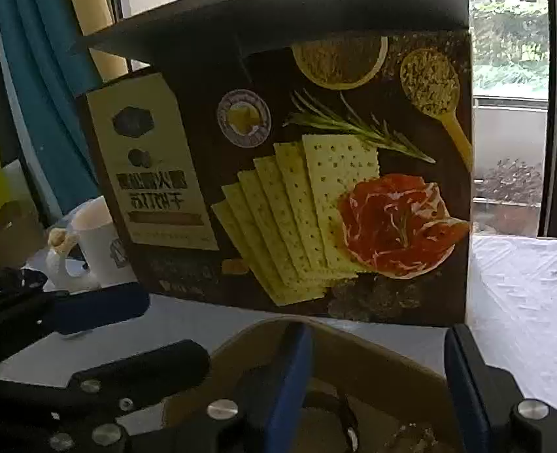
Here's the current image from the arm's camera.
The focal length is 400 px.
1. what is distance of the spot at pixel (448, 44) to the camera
approx. 18.6 cm
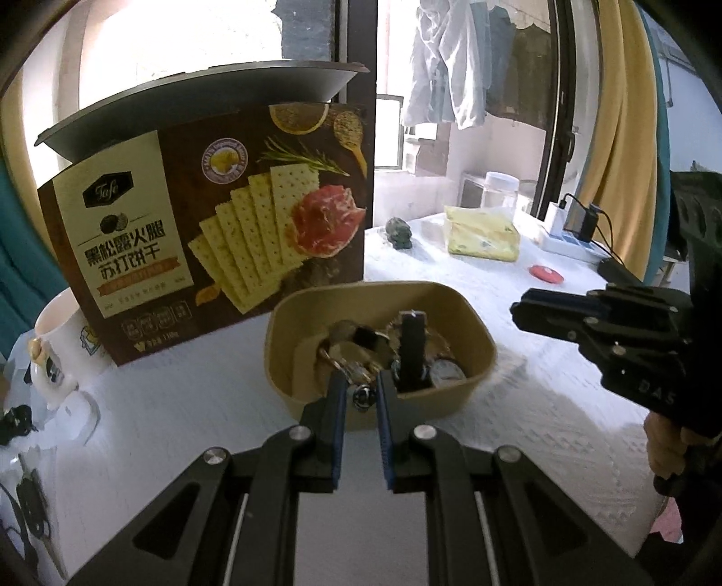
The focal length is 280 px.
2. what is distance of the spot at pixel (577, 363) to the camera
approx. 23.2 cm
